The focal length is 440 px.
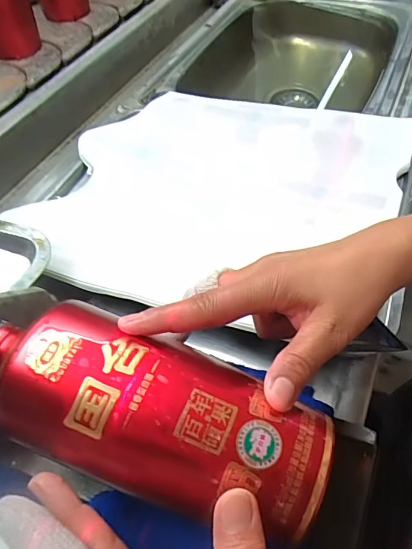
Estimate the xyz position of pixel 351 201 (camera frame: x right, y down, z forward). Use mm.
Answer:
(152, -76, 437)

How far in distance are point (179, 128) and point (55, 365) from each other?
0.41 metres

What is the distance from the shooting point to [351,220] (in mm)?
422

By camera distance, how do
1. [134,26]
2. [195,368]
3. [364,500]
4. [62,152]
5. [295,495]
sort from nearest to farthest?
[295,495], [195,368], [364,500], [62,152], [134,26]

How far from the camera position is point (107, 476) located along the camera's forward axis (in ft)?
0.74

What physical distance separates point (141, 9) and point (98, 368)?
29.66 inches

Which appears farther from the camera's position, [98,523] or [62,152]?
[62,152]

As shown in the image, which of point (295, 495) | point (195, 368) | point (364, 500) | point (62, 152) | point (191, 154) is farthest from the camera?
point (62, 152)

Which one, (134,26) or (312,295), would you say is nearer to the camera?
(312,295)

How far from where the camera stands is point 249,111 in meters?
0.55

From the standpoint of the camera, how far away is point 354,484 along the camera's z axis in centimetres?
27.6

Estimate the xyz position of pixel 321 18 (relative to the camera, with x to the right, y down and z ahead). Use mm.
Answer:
(236, -519, 861)

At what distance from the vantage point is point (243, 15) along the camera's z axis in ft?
2.81

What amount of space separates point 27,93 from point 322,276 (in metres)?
0.55

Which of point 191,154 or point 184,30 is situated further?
point 184,30

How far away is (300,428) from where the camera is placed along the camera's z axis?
0.725 feet

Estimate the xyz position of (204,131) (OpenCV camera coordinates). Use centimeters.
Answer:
(0.0, -17.9, 55.2)

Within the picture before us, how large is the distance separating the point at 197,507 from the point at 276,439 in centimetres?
5.3

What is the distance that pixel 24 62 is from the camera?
686 mm

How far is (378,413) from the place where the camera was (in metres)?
0.38

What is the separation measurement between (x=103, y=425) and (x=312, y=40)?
2.536 ft

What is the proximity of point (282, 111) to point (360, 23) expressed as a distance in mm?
428

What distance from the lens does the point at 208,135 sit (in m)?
0.55
